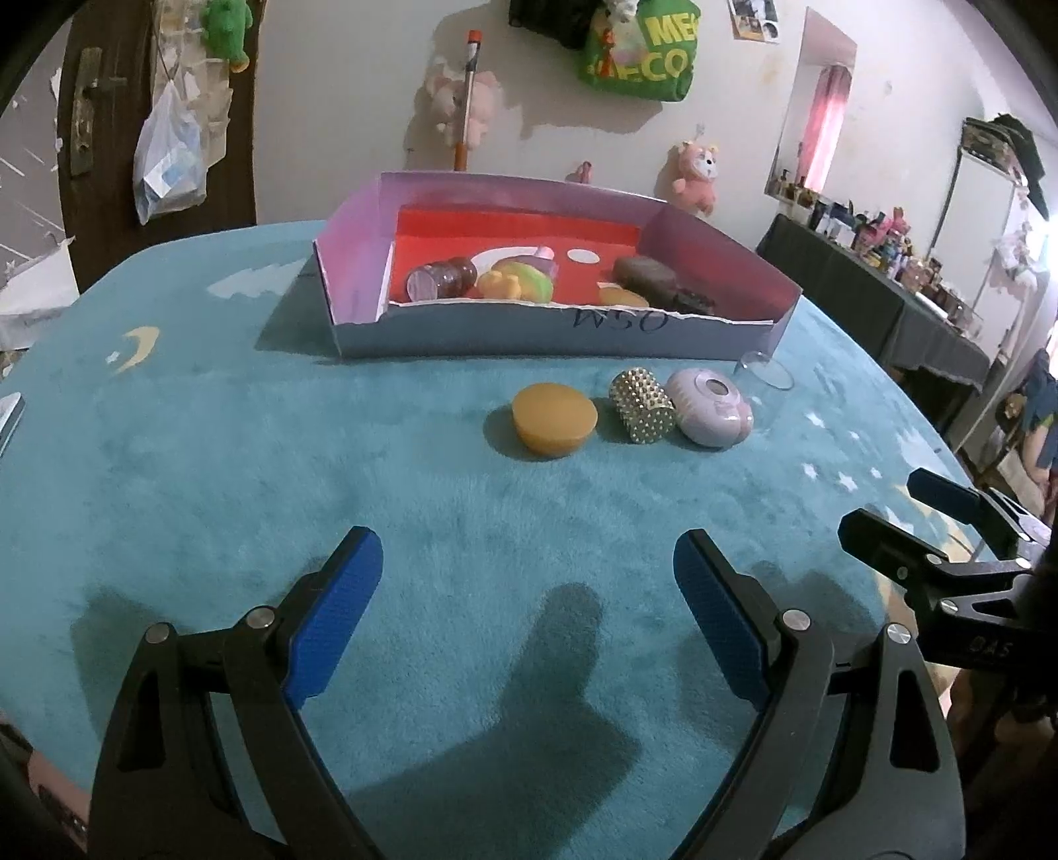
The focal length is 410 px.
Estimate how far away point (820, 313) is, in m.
0.440
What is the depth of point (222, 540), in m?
0.121
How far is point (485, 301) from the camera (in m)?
0.191
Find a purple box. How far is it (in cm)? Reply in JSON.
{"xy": [751, 294], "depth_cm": 29.5}
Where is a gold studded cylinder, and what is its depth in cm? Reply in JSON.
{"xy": [648, 413], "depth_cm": 18.2}
